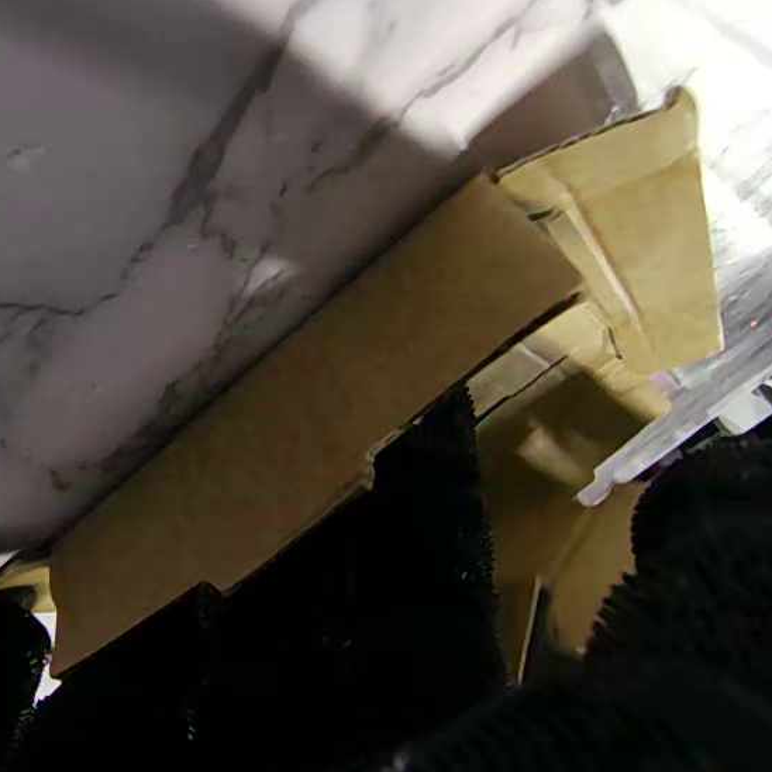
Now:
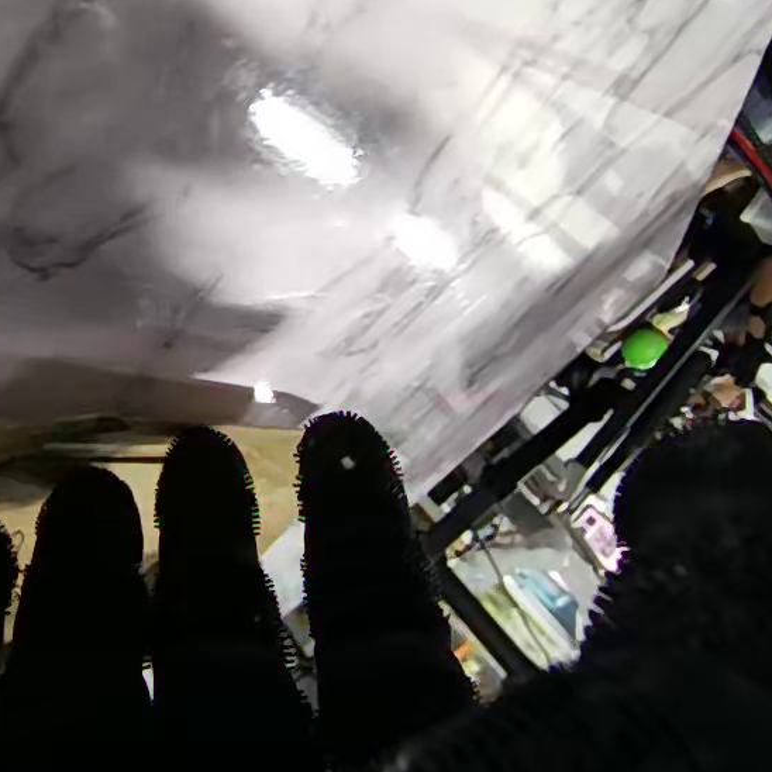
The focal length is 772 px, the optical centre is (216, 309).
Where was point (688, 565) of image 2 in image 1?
on the gripper
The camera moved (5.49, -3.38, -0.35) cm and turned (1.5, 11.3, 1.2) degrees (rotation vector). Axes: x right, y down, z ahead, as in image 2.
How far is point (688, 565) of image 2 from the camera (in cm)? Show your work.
Match in image 1: it moves with the camera, so can't triangulate
Estimated depth ≈ 6.5 cm
